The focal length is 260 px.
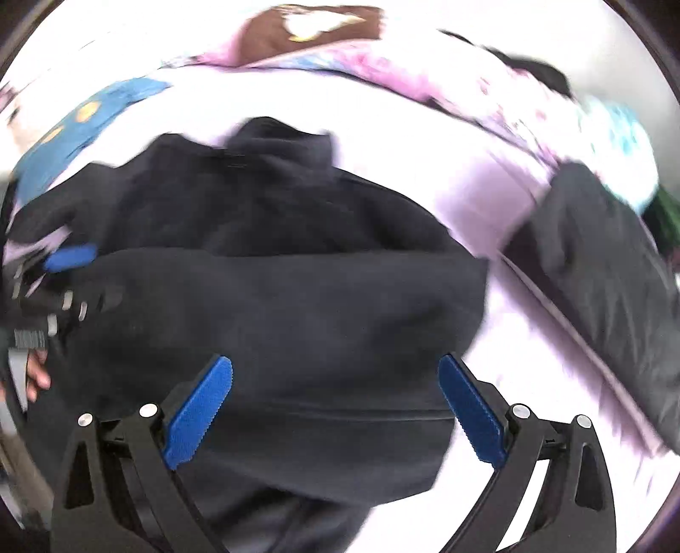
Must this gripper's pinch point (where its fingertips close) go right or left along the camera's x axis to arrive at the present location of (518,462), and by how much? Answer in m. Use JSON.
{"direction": "right", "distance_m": 0.044}

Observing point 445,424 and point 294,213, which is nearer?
point 445,424

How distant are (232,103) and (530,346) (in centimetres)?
72.4

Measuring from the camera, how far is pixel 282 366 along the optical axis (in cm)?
20.6

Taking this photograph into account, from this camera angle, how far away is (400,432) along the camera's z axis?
178 mm

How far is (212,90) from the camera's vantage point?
20.04 inches

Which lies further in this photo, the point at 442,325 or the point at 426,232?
the point at 426,232

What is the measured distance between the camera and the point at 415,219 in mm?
274

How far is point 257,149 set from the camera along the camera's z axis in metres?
0.264

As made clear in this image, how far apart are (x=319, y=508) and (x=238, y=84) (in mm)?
854

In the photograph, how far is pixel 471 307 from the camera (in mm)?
228

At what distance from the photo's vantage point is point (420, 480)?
0.171 meters

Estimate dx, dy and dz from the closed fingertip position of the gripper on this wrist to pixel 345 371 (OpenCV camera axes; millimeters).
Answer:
(7, 34, 80)

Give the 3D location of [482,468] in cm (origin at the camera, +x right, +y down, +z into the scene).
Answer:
(14.9, 18.5, 18.8)

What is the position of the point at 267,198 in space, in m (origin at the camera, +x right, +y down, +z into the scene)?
(-0.081, -0.104, 0.294)

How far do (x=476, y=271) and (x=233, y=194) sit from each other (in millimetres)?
300

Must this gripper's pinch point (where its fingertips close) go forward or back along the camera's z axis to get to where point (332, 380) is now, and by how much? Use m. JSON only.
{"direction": "forward", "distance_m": 0.077}

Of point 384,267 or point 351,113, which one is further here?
point 351,113

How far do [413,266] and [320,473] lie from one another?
7.73 inches

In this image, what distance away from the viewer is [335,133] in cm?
41.2

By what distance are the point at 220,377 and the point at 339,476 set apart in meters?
0.129

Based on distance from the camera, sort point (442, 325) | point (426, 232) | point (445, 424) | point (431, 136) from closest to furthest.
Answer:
point (445, 424), point (442, 325), point (426, 232), point (431, 136)

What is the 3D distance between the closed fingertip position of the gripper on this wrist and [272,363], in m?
0.096

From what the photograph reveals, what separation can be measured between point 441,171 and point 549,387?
1.177ft

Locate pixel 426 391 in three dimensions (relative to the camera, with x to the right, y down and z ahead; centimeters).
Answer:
(7.4, 8.6, 19.4)

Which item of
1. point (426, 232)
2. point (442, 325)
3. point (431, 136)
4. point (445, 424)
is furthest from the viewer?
point (431, 136)

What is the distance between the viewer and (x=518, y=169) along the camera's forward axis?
41.3 centimetres
